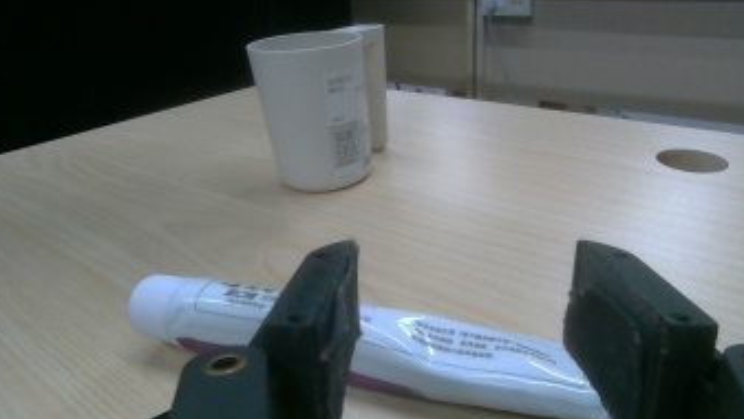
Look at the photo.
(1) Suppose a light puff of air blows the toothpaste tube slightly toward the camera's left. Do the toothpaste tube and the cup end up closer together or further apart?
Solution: Closer together
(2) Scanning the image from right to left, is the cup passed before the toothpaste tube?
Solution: No
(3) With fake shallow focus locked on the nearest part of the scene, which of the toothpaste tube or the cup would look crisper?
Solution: The toothpaste tube
